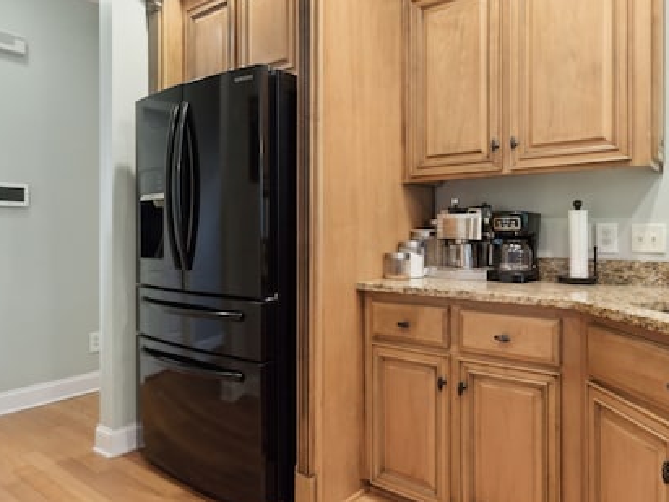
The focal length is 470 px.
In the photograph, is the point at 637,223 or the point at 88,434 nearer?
the point at 637,223

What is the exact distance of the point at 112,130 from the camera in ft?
8.16

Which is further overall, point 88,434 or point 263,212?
point 88,434

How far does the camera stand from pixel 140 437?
2.59 m

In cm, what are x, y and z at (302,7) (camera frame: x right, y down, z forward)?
(-12, -95, 183)

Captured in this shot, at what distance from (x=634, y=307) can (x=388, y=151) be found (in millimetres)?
1211

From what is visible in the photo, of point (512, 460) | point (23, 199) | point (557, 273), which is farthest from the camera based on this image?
point (23, 199)

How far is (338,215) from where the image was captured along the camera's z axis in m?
1.89

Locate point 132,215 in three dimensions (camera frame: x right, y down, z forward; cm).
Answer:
(-105, -19, 256)

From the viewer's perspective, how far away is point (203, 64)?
2.45 m

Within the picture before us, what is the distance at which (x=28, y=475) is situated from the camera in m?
2.34

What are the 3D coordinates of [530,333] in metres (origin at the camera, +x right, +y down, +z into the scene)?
(0.67, 0.28, 1.55)

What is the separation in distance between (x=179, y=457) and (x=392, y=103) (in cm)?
185

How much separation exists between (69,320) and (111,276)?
1257mm

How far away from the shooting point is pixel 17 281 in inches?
127

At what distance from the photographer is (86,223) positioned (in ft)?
11.6

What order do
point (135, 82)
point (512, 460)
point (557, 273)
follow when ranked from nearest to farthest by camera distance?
point (512, 460) < point (557, 273) < point (135, 82)

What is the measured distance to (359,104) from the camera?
197cm

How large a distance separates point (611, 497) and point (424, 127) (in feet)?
5.13

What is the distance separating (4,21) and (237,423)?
301 cm

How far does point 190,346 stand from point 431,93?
154 cm

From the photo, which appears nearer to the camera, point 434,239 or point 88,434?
point 434,239

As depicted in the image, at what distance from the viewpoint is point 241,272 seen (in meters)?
1.90
